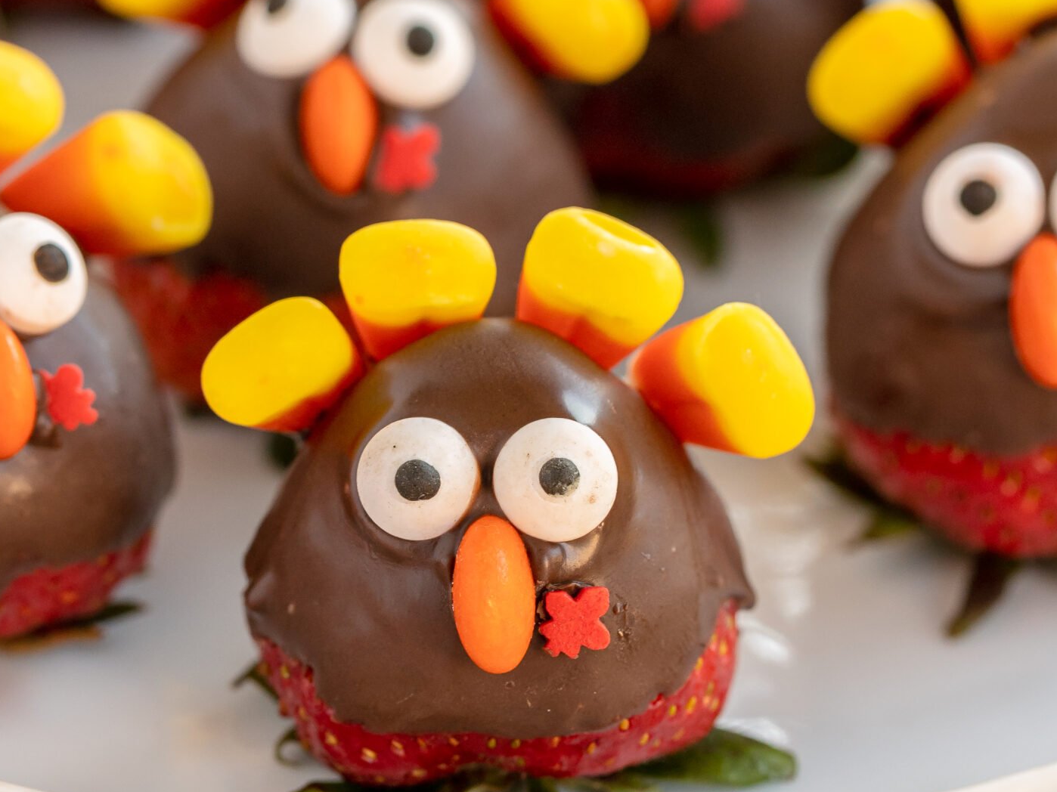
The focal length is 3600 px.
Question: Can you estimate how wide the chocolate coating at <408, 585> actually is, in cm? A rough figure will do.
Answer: 4

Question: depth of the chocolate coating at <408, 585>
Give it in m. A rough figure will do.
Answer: 0.28

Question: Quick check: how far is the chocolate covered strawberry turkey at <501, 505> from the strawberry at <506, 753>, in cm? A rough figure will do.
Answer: 2

